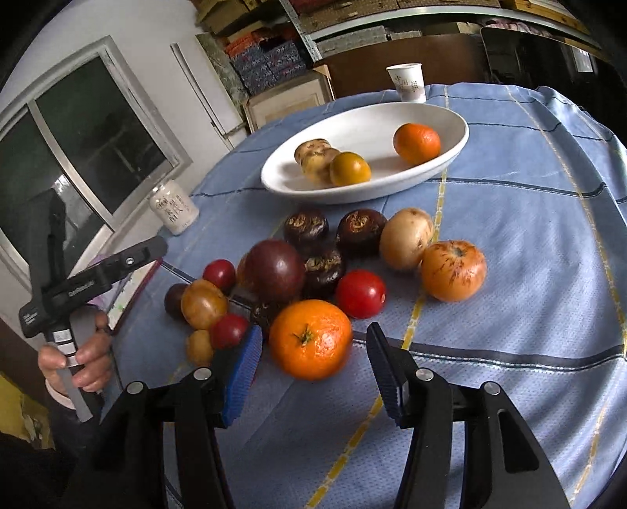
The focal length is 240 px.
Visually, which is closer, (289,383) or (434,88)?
(289,383)

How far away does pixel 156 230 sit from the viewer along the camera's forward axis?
1097 millimetres

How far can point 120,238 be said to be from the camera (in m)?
0.94

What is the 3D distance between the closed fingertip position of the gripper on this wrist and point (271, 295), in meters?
0.04

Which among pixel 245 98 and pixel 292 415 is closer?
pixel 292 415

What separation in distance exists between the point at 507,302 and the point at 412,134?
0.16 meters

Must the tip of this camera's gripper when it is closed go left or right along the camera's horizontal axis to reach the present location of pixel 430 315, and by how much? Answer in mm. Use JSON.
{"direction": "right", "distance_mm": 68}

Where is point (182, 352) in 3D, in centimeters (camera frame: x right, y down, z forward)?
(-12.2, 7.9, 19.0)

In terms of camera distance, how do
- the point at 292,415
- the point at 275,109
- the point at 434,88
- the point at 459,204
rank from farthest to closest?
the point at 275,109
the point at 434,88
the point at 459,204
the point at 292,415

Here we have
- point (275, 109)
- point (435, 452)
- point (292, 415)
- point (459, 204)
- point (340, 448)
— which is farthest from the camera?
point (275, 109)

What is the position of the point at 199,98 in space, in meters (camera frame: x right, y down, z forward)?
(-0.737, -1.078, 1.124)

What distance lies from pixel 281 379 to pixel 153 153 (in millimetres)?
1531

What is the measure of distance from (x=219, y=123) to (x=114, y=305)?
1.45 metres

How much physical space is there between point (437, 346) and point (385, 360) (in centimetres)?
5.0

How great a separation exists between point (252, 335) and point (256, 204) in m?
0.24

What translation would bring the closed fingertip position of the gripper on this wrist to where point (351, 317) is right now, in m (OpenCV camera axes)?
(0.022, -0.004, 0.023)

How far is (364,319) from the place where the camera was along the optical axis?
148 mm

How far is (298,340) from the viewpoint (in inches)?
4.42

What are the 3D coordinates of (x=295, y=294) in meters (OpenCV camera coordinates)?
(-0.012, 0.017, 0.148)

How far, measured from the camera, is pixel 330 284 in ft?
0.53

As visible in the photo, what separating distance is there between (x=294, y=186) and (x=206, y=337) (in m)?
0.19

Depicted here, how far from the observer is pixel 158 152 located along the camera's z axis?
1.11m

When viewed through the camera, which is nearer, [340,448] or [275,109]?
[340,448]

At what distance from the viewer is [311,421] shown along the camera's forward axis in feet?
0.38

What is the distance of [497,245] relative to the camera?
13.6 centimetres

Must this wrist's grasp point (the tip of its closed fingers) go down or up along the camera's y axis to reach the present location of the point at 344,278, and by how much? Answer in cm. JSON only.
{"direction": "up", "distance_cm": 3.0}

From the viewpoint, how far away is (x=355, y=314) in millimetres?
139
